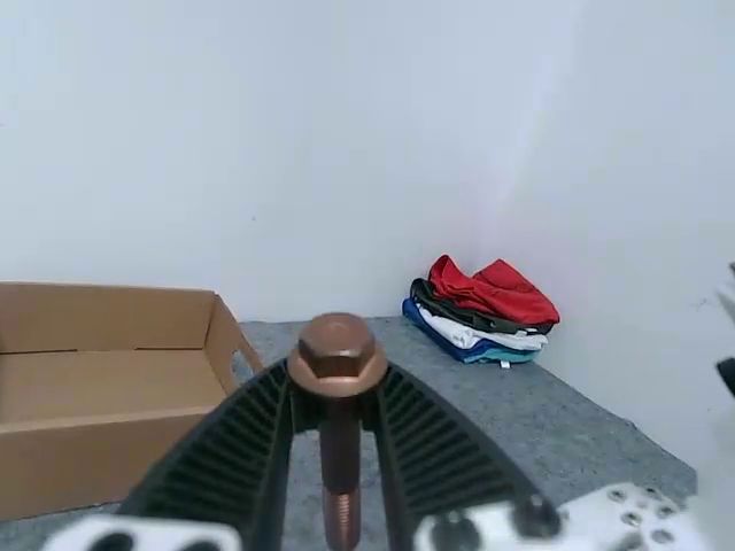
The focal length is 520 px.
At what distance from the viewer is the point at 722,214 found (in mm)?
587

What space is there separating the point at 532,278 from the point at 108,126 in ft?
1.93

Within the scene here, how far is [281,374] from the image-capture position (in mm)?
119

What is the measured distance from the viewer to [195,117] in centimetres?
49.2

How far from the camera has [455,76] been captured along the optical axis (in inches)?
25.78

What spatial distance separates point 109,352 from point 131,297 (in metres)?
0.06

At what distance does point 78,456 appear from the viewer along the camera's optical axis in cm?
30.4

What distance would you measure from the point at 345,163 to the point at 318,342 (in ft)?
1.71

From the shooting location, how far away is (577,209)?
719 millimetres

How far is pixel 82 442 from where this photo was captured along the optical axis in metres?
0.30

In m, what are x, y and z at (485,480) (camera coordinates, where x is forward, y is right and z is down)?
(0.086, 0.020, 0.034)

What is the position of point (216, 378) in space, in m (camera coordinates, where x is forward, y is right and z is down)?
(0.495, -0.142, 0.098)

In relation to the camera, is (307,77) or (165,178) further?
(307,77)

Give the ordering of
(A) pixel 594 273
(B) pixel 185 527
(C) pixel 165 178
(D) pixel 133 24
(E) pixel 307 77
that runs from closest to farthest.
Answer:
1. (B) pixel 185 527
2. (D) pixel 133 24
3. (C) pixel 165 178
4. (E) pixel 307 77
5. (A) pixel 594 273

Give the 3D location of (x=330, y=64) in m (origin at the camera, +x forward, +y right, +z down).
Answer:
(0.548, -0.038, -0.222)

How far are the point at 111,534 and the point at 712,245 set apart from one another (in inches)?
26.90

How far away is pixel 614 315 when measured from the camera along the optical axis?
685 mm

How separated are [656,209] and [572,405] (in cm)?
26.8

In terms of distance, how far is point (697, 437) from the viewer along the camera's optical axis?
0.61 m

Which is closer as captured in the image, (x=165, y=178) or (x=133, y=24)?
(x=133, y=24)

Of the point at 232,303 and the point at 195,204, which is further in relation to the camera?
the point at 232,303

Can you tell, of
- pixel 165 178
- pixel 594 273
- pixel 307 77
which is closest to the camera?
pixel 165 178

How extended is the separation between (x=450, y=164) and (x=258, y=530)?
26.63 inches
